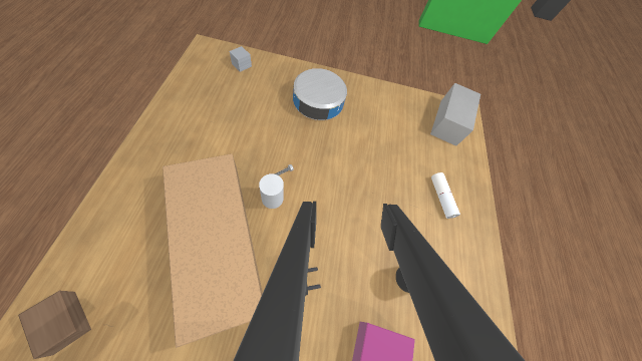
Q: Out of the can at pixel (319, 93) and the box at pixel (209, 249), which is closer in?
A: the box
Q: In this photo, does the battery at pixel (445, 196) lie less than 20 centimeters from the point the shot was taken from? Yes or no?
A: no
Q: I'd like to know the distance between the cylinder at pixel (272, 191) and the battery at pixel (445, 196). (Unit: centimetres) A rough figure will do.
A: approximately 24 centimeters
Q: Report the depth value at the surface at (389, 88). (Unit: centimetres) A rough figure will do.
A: approximately 46 centimeters
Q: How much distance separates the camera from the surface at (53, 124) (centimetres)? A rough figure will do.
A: approximately 101 centimeters
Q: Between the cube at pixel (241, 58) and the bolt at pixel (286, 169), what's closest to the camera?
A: the bolt
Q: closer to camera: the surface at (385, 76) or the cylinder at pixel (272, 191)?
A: the cylinder at pixel (272, 191)
